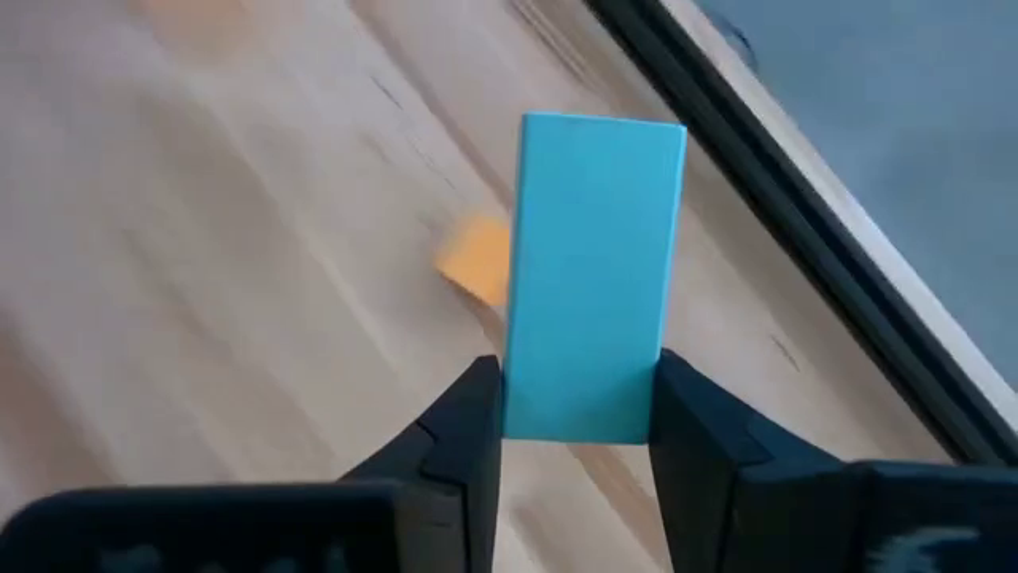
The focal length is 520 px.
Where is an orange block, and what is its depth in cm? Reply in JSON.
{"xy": [471, 261], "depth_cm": 21.5}
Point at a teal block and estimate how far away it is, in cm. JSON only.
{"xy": [598, 161], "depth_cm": 8.3}
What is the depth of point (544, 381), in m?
0.090
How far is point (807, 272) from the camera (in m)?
0.245
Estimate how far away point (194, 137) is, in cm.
24.8
